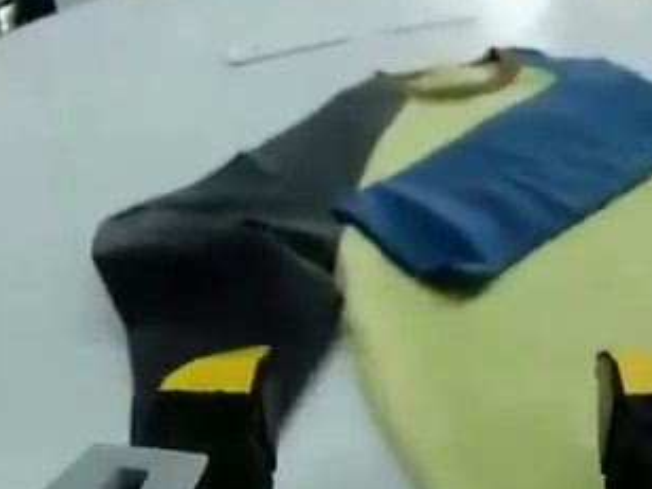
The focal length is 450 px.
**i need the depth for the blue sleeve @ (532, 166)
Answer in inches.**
Approx. 9.5 in.

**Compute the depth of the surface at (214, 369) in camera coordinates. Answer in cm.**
Approx. 10.8 cm.

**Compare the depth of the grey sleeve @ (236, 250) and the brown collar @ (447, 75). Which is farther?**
The brown collar.

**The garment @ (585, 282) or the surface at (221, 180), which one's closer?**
The garment @ (585, 282).

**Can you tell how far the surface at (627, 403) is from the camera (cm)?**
Approx. 7.3 cm.

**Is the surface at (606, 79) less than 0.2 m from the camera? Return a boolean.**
False

